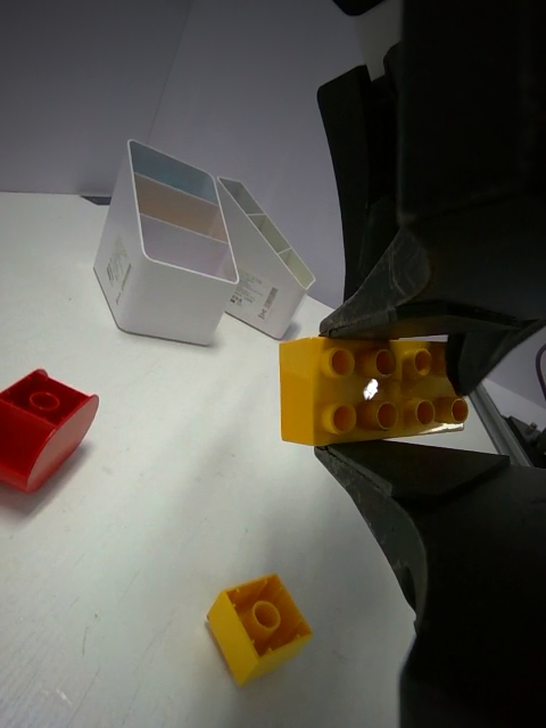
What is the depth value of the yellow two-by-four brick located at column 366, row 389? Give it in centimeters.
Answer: 13.7
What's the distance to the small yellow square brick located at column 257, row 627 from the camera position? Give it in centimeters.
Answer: 18.3
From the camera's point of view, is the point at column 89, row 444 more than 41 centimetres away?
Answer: No
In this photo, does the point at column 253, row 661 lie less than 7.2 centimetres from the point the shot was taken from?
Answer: No
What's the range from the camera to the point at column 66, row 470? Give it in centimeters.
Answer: 23.4
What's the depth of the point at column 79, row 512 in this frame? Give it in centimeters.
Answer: 21.6
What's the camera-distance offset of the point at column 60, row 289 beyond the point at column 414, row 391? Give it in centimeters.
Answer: 25.7
